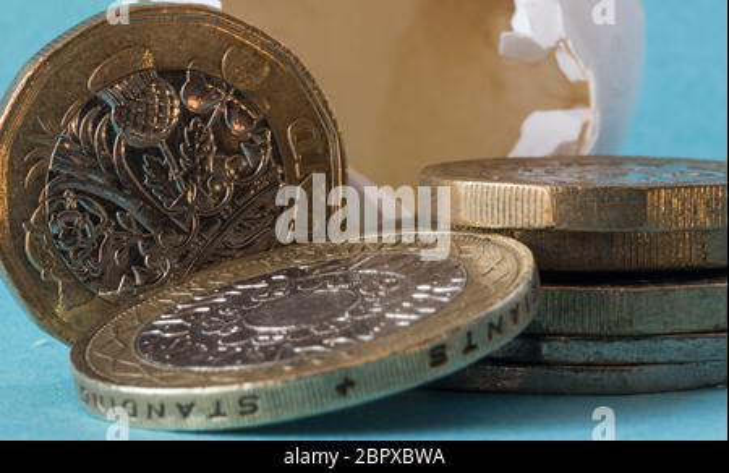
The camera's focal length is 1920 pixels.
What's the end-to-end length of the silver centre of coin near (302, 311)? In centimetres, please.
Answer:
About 2.1cm, I think.
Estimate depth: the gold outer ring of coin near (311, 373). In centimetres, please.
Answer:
The gold outer ring of coin near (311, 373) sits about 10.9cm away.
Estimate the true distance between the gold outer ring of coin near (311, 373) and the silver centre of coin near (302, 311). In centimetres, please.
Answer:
Close to 1.2cm.
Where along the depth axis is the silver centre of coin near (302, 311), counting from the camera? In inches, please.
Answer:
The silver centre of coin near (302, 311) sits about 4.7in away.
